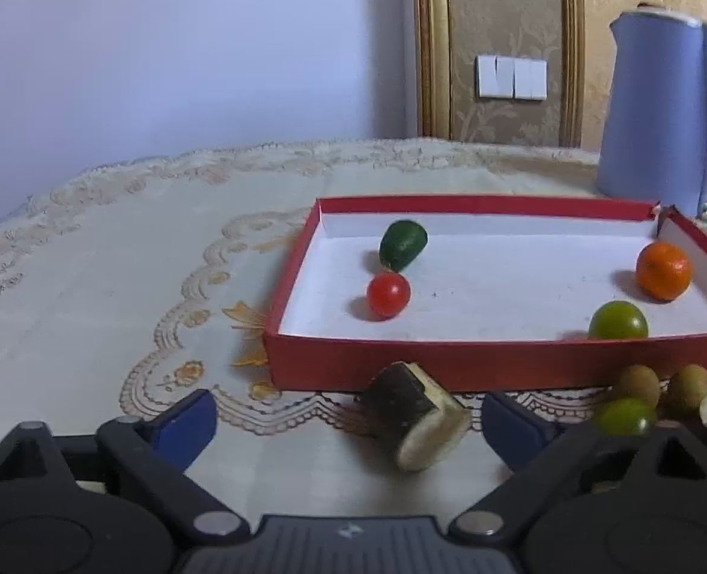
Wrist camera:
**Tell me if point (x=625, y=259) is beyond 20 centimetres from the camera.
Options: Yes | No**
Yes

